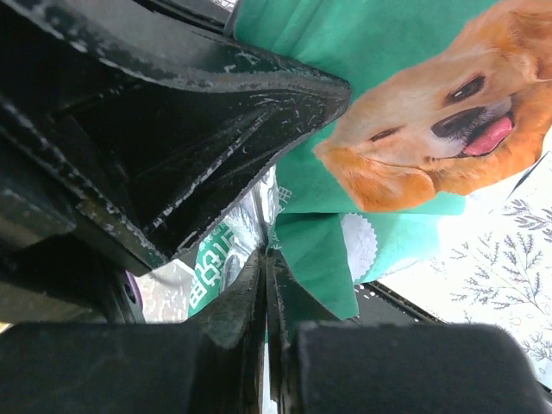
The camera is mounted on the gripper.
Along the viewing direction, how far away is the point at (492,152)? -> 6.8 in.
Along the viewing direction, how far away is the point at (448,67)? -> 5.2 in.
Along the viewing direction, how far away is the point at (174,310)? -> 22.3 in.
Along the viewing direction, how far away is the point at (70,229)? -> 2.4 in.
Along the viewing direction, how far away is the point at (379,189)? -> 6.8 in.
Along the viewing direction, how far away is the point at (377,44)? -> 4.5 in.
